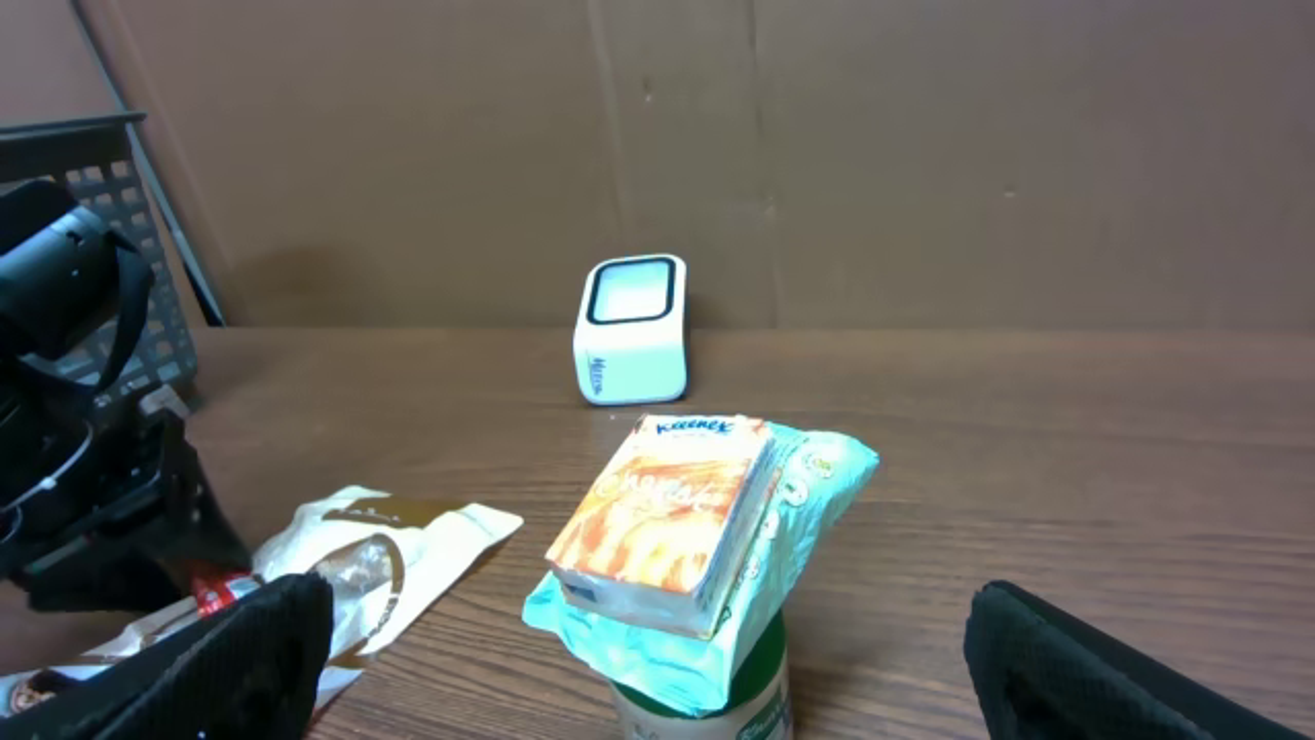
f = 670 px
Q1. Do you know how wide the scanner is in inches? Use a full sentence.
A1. To fit around the scanner, the fingers should spread 3.6 inches.

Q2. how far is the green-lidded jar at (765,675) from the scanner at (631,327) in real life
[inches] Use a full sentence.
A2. The distance from the scanner to the green-lidded jar is 13.5 inches.

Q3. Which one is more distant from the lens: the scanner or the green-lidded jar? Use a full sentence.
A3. Of the scanner and the green-lidded jar, the one farther from the camera is the scanner.

